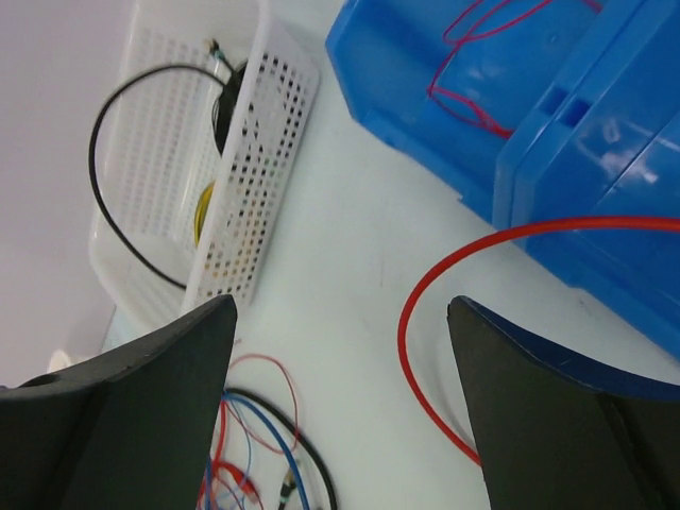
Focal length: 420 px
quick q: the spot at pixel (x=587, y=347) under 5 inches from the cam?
nope
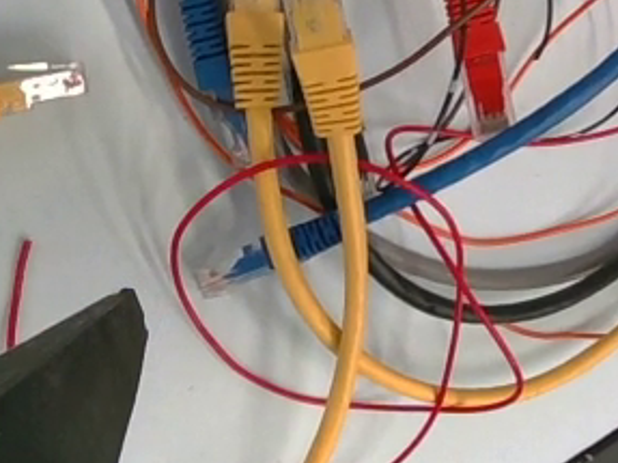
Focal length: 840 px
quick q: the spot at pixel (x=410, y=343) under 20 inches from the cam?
yep
